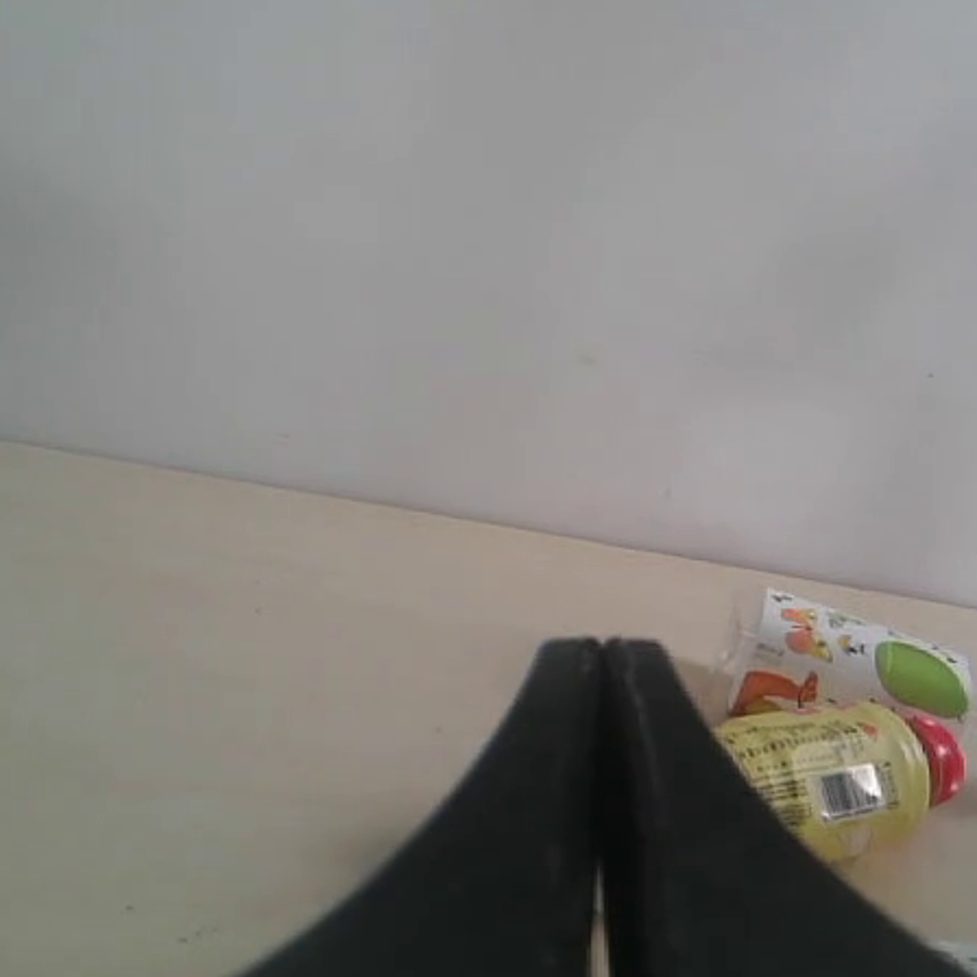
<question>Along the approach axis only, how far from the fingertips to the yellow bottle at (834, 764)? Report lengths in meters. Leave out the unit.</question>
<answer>0.27</answer>
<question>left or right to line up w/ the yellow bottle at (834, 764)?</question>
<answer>right</answer>
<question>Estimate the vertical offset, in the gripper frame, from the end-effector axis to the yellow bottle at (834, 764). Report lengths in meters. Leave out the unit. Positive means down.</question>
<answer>0.22</answer>
